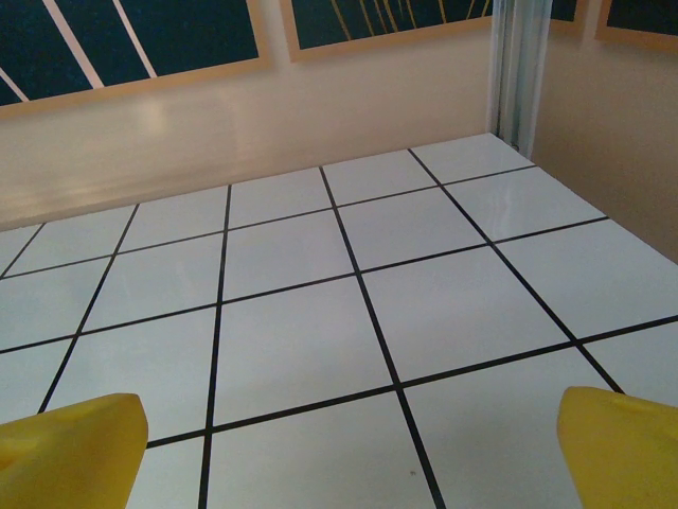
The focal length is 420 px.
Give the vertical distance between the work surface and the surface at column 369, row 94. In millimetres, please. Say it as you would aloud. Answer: fifty-five millimetres
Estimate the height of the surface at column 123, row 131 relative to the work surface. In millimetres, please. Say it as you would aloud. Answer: sixty-seven millimetres
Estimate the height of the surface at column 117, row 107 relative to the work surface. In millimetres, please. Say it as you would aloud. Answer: ninety-one millimetres
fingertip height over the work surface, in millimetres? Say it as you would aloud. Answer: one hundred three millimetres
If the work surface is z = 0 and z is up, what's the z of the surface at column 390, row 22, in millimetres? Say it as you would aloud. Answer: one hundred twenty-one millimetres
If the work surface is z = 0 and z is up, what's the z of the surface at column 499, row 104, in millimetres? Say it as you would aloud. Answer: eighteen millimetres
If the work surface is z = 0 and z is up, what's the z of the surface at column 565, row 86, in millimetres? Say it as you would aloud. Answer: fifty-one millimetres
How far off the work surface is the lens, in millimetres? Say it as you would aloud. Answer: one hundred eighty-five millimetres
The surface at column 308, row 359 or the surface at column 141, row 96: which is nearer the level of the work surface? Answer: the surface at column 308, row 359
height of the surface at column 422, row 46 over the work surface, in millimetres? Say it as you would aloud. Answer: ninety-three millimetres
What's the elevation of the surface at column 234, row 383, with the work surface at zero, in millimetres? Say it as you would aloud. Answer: zero millimetres
